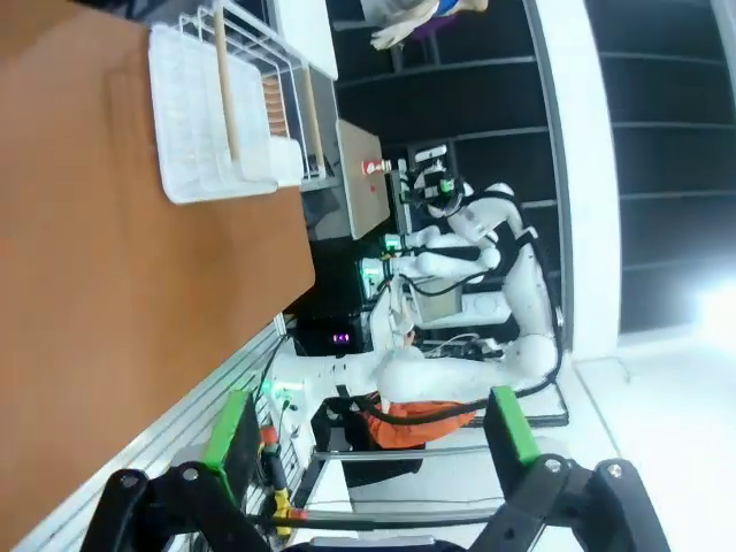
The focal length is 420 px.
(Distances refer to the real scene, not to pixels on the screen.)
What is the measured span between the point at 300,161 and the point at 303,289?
1.374 ft

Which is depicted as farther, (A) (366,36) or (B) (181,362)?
(A) (366,36)

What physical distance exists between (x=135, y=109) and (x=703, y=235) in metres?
5.05

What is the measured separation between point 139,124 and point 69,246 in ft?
0.75

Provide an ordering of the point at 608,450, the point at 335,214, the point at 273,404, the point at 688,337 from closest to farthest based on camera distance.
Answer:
the point at 273,404, the point at 335,214, the point at 608,450, the point at 688,337

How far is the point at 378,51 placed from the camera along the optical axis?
3.77 metres

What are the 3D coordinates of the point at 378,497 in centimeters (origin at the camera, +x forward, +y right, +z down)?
(245.8, 7.3, 139.3)

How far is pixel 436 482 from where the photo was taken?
2510 millimetres

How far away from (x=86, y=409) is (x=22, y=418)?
9.4 cm

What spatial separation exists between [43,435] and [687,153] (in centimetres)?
498.8

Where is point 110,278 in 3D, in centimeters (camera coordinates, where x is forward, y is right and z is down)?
(45.2, -32.0, -0.4)

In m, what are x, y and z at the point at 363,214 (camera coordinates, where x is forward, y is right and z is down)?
(2.145, -0.019, -0.351)

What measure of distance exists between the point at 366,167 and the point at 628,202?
2.98 metres

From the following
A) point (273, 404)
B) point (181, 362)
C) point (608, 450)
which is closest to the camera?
point (181, 362)

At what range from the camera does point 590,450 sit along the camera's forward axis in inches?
103.09

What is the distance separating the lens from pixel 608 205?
140.14 inches

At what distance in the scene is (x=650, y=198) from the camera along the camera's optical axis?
3.55m

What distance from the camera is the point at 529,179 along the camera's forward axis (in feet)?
12.82

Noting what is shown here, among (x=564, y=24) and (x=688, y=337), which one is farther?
(x=688, y=337)

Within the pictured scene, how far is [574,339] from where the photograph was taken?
3.98 meters

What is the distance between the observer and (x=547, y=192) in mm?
3905

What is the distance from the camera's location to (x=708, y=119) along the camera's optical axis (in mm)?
3125
